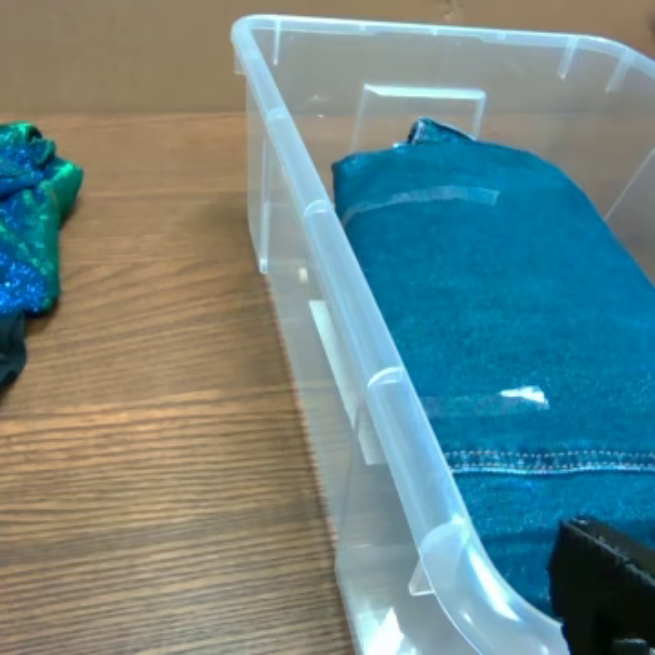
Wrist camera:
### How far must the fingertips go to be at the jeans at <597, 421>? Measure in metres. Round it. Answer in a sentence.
The Euclidean distance from the gripper fingertips to the jeans at <597, 421> is 0.20 metres.

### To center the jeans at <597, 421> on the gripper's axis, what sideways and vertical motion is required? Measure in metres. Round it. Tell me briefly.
The gripper should go 0.13 metres right and 0.07 metres down.

